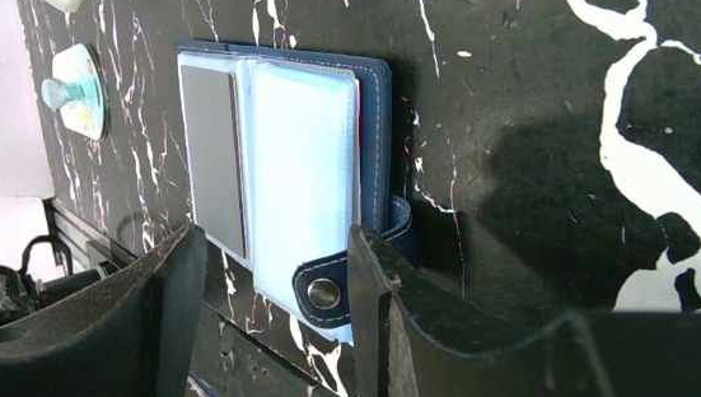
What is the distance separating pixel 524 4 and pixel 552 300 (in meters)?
0.07

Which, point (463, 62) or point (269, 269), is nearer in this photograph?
point (463, 62)

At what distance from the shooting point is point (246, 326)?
294mm

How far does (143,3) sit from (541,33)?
0.845ft

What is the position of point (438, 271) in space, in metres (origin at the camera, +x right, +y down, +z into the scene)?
(0.026, 0.022, 0.171)

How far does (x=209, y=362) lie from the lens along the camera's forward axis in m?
0.36

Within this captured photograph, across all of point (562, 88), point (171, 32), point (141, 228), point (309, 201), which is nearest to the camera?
point (562, 88)

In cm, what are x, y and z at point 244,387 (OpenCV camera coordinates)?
(-6.1, 10.8, 31.7)

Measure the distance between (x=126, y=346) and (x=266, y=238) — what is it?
0.481 ft

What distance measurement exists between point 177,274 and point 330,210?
0.08 meters

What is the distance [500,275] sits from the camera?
6.04 inches

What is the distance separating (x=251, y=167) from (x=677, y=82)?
15.9cm

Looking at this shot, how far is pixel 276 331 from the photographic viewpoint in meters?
0.27

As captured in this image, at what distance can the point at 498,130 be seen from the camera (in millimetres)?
143

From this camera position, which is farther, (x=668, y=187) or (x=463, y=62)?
(x=463, y=62)

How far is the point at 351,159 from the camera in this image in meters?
0.17

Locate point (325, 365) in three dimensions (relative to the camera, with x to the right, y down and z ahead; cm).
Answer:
(-1.1, 7.1, 23.7)

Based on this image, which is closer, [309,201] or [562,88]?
[562,88]

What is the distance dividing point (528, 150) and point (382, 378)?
7.0 cm

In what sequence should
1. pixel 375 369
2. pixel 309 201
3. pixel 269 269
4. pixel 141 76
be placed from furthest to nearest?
pixel 141 76, pixel 269 269, pixel 309 201, pixel 375 369

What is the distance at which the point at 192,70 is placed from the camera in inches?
9.89

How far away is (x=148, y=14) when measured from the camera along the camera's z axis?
0.31m

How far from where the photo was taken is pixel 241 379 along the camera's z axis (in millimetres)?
319
